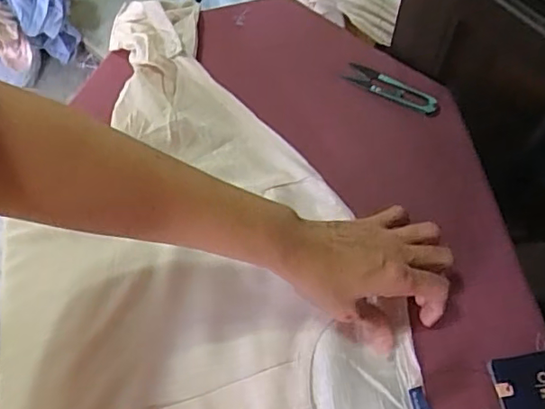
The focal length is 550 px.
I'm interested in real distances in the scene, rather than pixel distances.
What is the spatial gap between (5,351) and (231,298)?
0.664 feet

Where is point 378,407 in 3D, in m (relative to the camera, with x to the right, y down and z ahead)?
(0.084, 0.160, 0.434)

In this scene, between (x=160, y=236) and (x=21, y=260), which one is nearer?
(x=160, y=236)

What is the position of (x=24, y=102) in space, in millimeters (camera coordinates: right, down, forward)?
(-145, -60, 323)

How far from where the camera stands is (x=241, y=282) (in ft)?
1.583

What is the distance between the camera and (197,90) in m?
0.563

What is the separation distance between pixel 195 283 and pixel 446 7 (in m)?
0.335

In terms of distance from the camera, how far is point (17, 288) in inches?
19.85

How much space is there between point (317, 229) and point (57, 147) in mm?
194

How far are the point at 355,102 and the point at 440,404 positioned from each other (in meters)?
0.300

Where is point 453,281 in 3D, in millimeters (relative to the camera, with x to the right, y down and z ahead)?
(156, 66, 476)

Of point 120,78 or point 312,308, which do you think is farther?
point 120,78

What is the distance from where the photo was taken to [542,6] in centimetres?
42.4

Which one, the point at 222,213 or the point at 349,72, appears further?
the point at 349,72

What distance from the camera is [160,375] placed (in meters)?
0.459

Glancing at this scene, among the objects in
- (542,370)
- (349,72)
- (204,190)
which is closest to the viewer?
(204,190)

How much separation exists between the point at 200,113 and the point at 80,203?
230mm

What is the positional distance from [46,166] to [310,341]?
25.0 cm

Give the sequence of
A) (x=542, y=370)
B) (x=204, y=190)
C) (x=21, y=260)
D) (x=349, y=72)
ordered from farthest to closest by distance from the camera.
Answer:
(x=349, y=72) → (x=21, y=260) → (x=542, y=370) → (x=204, y=190)

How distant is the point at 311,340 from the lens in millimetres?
458

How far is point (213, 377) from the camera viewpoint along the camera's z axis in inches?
17.85

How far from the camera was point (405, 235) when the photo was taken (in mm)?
445

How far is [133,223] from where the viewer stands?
366 millimetres
